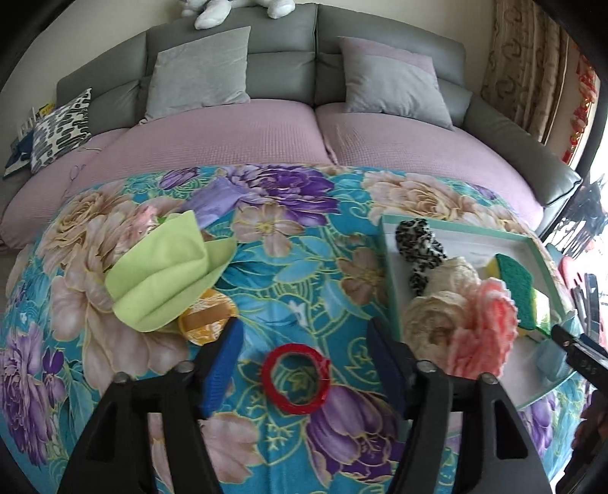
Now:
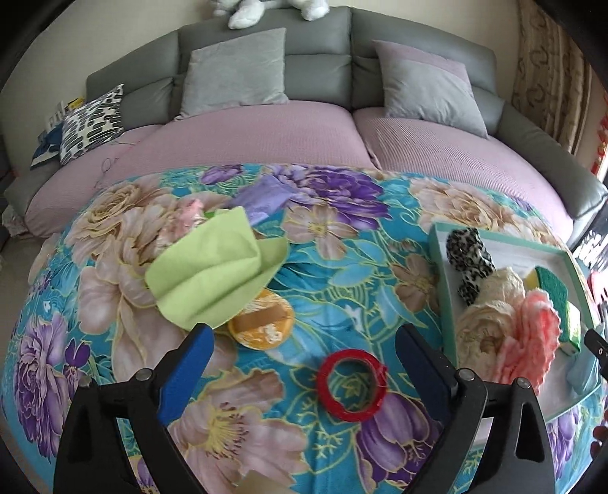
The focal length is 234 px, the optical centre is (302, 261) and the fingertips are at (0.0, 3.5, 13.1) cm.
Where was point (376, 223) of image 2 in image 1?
[324, 219]
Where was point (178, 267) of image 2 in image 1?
[132, 272]
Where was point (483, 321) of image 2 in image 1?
[430, 313]
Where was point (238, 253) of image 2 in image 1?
[186, 256]
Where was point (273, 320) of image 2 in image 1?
[218, 318]
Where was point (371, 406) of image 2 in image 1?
[315, 398]
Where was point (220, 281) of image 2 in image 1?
[169, 283]
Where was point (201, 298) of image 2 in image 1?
[151, 301]
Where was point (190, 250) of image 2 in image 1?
[144, 256]
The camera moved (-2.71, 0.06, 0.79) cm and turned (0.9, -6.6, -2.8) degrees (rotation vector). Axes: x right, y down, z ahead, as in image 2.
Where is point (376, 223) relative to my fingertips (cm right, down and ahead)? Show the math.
Same point in image 1: (324, 219)
Lens distortion: too large to triangulate
Depth ≈ 26.7 cm
Right of the camera ≈ 8.8 cm
Down from the camera ≈ -4.6 cm
From the fingertips = (right, down, depth) − fingertips = (8.8, -4.6, 26.7) − (0.0, 3.5, 13.1) = (8.8, -8.1, 13.6) cm
Would the fingertips close on that exact spot? no
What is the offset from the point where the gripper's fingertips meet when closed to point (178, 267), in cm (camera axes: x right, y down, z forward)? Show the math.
Same point in image 1: (132, 272)
Lens distortion: too large to triangulate
Depth ≈ 18.4 cm
Right of the camera ≈ -10.9 cm
Down from the camera ≈ 0.5 cm
From the fingertips = (right, down, depth) − fingertips = (-10.9, 0.5, 18.4) − (0.0, 3.5, 13.1) = (-10.9, -3.0, 5.3) cm
Would the fingertips close on that exact spot? no
